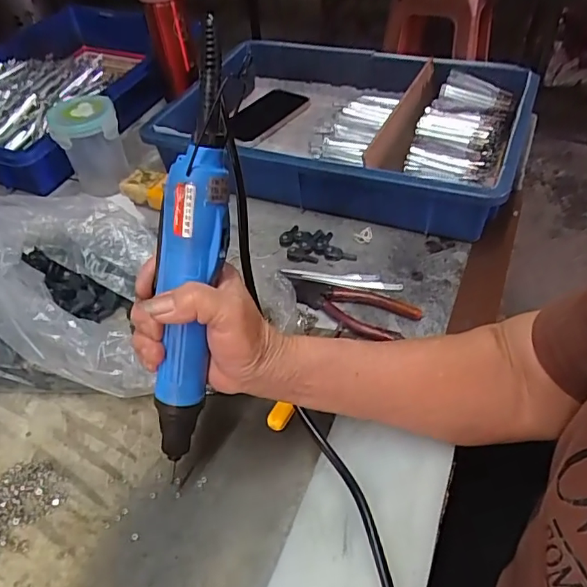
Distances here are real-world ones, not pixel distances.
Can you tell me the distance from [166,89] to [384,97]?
0.320 m

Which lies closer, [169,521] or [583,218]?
[169,521]

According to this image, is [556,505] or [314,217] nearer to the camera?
[556,505]

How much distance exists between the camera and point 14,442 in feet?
1.372

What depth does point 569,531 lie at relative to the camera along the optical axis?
0.261 m

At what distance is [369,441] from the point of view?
1.260 ft

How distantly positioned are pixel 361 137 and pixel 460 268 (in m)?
0.219

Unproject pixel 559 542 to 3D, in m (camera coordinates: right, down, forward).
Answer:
(0.140, 0.131, 0.264)

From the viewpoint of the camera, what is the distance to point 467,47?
1.357 meters

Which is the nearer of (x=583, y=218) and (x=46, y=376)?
(x=46, y=376)

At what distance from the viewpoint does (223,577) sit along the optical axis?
1.113ft

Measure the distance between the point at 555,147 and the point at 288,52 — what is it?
3.465 ft

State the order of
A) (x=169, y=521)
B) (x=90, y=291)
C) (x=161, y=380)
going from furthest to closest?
(x=90, y=291)
(x=169, y=521)
(x=161, y=380)

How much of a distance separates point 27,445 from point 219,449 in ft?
0.527

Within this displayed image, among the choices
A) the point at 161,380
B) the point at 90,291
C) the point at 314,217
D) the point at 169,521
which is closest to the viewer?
the point at 161,380

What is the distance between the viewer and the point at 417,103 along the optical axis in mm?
590

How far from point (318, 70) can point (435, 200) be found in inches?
11.89

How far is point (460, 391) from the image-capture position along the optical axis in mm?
341

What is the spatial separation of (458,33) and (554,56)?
40.6cm

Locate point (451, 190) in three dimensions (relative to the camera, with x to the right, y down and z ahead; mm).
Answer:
(147, -96, 469)

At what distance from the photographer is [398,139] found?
0.569 metres

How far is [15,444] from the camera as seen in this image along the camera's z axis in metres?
0.417

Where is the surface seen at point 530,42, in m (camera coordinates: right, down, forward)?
(0.682, -0.723, 1.450)
